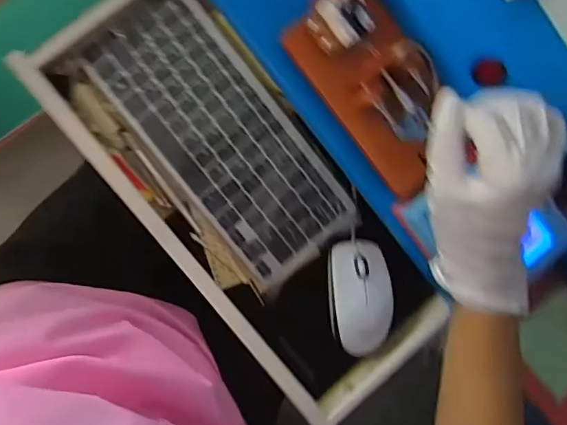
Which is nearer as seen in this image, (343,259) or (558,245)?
(558,245)

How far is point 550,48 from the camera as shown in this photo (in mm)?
361

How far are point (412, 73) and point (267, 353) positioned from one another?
26.7 centimetres

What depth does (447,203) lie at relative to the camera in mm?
316

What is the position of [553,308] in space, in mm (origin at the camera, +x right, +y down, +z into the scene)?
(234, 83, 442)

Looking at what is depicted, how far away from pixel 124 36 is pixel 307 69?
0.17 metres

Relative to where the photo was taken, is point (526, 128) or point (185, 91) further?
point (185, 91)

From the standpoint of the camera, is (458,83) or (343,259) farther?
(343,259)

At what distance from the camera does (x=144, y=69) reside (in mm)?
431

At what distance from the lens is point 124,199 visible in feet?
1.33

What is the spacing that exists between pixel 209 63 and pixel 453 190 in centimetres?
24.7

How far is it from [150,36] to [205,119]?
3.55 inches

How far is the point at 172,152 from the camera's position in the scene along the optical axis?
0.44 metres

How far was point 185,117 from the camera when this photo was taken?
44.0 centimetres

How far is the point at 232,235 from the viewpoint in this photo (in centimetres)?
45.9

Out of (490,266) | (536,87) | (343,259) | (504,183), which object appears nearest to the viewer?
(504,183)

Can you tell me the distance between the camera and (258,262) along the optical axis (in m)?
0.47

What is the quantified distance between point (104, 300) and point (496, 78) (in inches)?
14.55

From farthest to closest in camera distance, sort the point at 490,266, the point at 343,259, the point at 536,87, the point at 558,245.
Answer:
the point at 343,259, the point at 558,245, the point at 536,87, the point at 490,266

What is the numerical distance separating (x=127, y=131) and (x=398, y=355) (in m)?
0.33

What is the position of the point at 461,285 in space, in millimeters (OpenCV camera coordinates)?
(119, 48, 336)

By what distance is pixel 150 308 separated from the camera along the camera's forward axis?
447 millimetres

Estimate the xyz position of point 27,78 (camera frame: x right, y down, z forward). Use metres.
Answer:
(-0.209, -0.110, 0.378)
